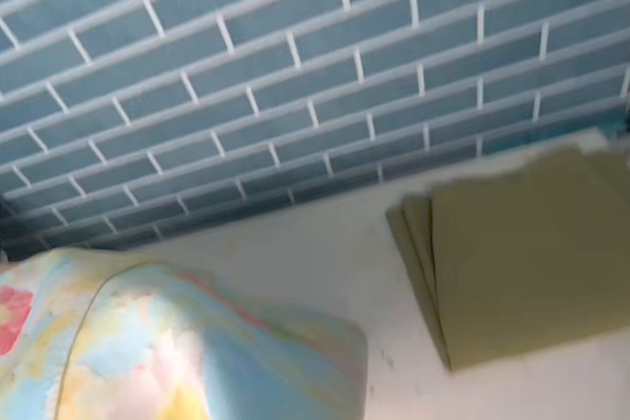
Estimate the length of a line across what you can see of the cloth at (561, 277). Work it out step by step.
Real size ≈ 18.6 cm
Edge pixels: (526, 166), (581, 338)
Size in pixels = √((581 - 526)² + (338 - 166)²) = 181 px
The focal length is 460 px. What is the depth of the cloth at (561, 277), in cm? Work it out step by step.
Distance = focal length · real size / size in pixels = 460 · 18.6 / 181 = 47.3 cm
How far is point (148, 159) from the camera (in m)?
0.62
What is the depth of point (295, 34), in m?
0.50
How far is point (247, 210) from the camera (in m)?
0.69
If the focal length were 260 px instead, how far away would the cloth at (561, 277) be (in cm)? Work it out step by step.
Distance = focal length · real size / size in pixels = 260 · 18.6 / 181 = 26.7 cm
